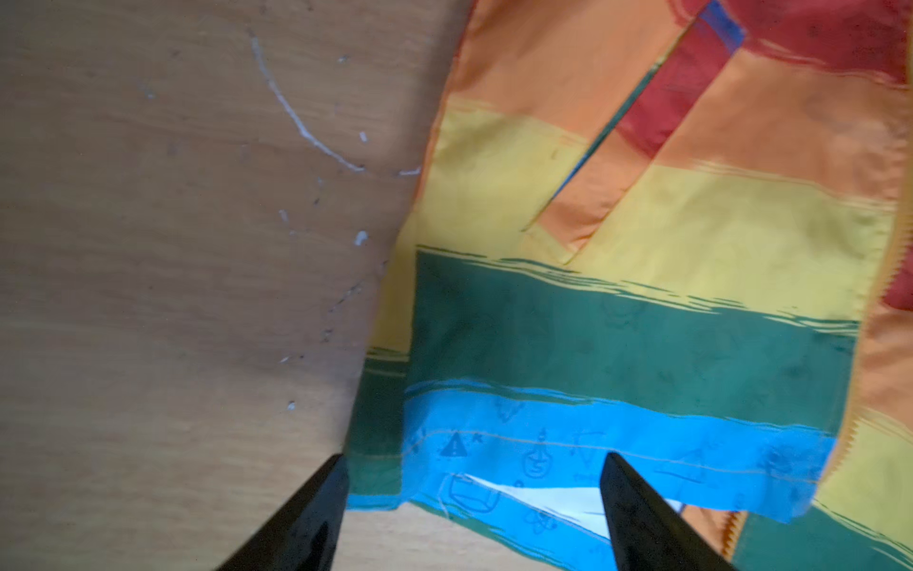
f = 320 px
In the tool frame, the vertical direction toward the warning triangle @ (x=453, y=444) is down.
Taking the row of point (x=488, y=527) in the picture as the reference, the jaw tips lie above it.
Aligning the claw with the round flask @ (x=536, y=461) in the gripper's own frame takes 1.4 inches right and 2.0 inches down.
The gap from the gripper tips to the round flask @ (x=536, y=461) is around 2.9 inches.
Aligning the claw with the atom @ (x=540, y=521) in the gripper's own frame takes 1.6 inches right and 3.2 inches down.
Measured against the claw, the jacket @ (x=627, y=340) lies right.
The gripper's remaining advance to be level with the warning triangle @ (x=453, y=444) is 1.5 inches.
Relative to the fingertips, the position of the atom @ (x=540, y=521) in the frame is lower.
